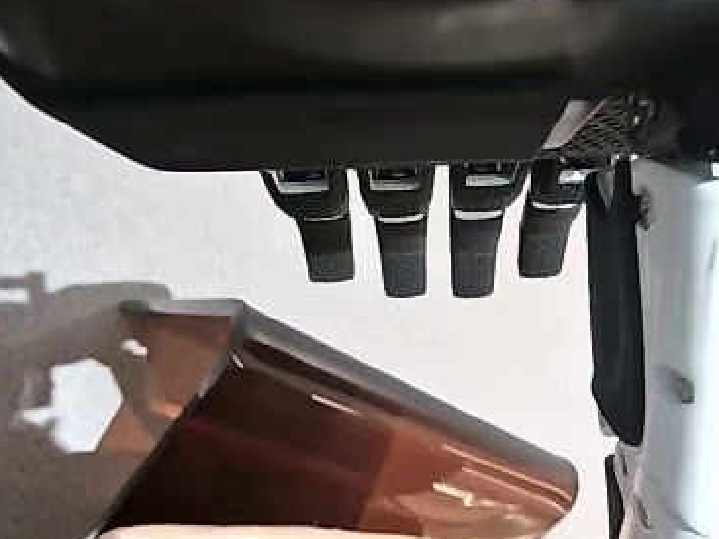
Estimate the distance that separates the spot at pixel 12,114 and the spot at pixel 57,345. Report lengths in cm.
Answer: About 19.7 cm.
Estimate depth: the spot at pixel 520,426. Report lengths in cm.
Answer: About 85.6 cm.
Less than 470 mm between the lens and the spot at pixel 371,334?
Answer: No.
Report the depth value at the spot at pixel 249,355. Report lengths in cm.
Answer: About 28.9 cm.
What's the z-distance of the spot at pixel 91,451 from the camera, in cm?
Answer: About 56.3 cm.
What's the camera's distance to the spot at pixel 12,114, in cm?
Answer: About 57.2 cm.
